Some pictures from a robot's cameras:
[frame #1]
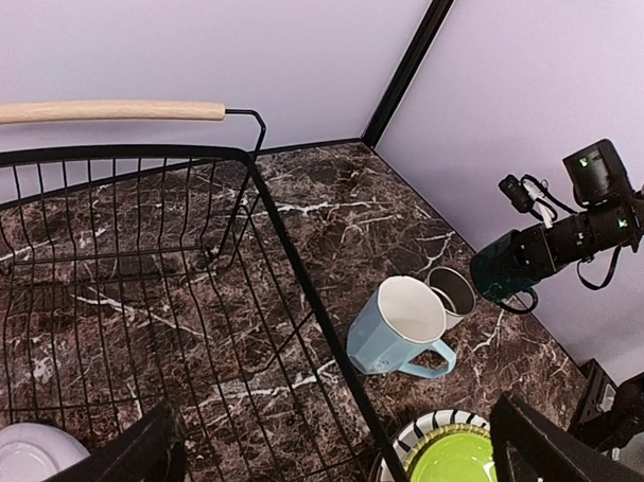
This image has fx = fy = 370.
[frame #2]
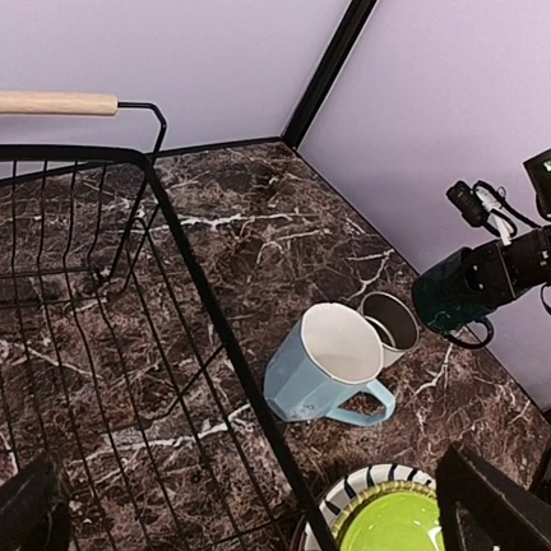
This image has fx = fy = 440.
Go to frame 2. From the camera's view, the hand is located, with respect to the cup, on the left.
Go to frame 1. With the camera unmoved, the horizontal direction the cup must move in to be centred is left.
